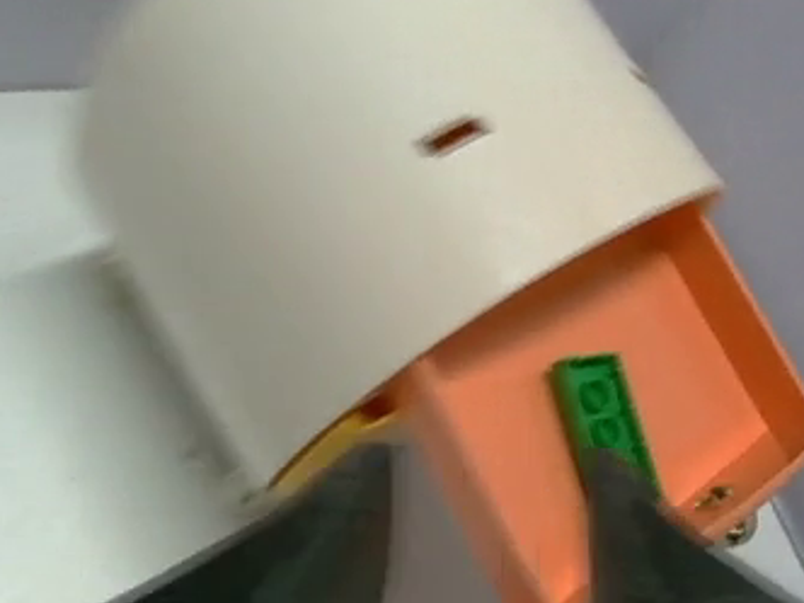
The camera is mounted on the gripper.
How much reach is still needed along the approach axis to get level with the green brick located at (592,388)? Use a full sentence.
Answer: The axial distance from the jaws to the green brick located at (592,388) is 15 centimeters.
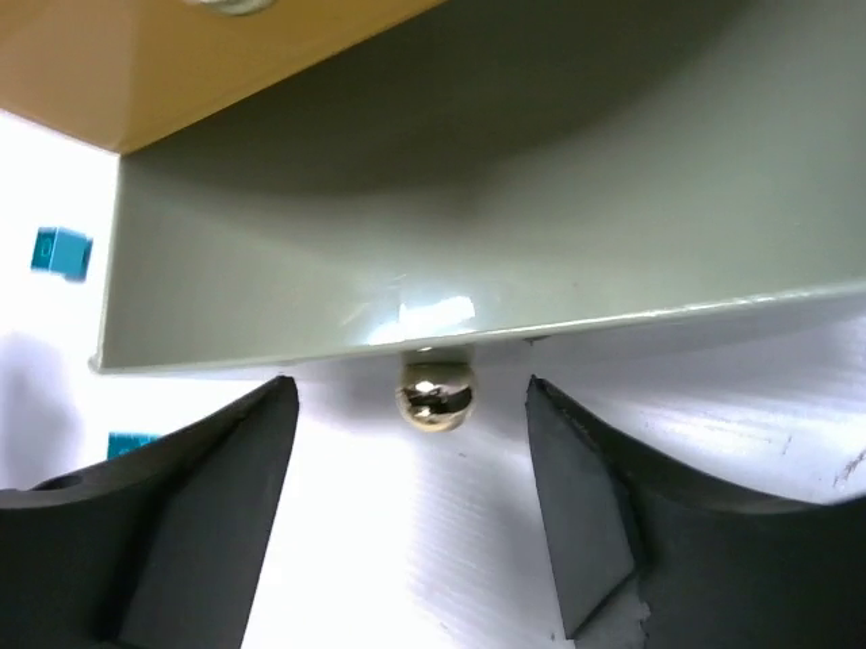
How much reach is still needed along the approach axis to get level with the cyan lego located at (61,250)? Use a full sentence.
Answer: The axial distance from the jaws to the cyan lego located at (61,250) is 19 centimeters.
